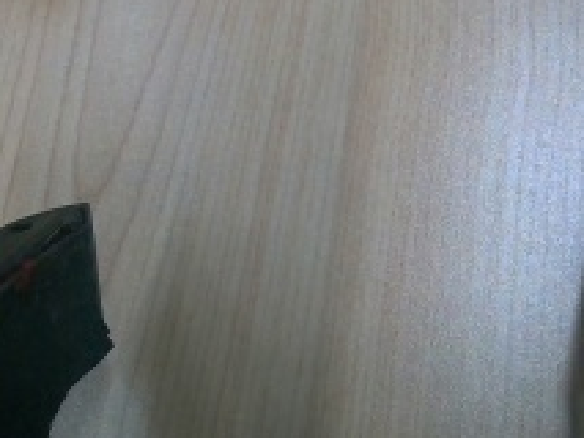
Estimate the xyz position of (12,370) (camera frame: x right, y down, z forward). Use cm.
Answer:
(-3.4, 1.8, 7.3)

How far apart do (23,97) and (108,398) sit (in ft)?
0.207

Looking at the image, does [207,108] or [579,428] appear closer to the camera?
[579,428]

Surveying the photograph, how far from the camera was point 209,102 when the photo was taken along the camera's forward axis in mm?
118

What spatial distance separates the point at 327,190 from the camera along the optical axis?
11.1cm

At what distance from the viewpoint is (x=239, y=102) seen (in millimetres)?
118

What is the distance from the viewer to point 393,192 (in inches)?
4.32

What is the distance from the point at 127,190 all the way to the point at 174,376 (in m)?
0.036

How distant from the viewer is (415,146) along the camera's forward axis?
112 millimetres

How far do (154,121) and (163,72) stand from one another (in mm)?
11

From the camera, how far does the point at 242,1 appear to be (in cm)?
12.4

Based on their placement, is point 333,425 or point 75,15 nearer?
point 333,425

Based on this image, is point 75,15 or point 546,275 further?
point 75,15

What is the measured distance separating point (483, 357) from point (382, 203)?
3.2 cm

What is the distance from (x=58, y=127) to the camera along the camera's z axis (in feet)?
0.394

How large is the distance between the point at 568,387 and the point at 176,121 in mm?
86

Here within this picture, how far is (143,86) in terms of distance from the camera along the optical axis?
0.121 metres

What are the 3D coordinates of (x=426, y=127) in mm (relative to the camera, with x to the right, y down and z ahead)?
(26, -18, 113)

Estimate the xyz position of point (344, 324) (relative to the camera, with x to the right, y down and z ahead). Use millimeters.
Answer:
(9, 18, 104)

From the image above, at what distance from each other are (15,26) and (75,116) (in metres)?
0.027

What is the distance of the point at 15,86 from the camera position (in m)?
0.124
